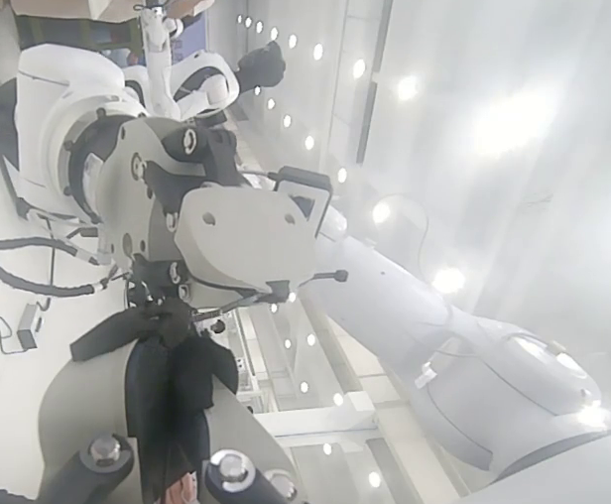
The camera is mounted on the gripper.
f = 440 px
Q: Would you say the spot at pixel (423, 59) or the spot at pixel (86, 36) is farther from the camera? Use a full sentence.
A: As for the spot at pixel (423, 59) and the spot at pixel (86, 36), the farther away is the spot at pixel (423, 59).
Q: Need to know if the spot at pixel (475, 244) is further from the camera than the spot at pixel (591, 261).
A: yes
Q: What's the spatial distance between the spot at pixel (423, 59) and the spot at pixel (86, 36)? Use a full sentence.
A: The spot at pixel (423, 59) and the spot at pixel (86, 36) are 12.0 ft apart.
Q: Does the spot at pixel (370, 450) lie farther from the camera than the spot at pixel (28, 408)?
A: yes
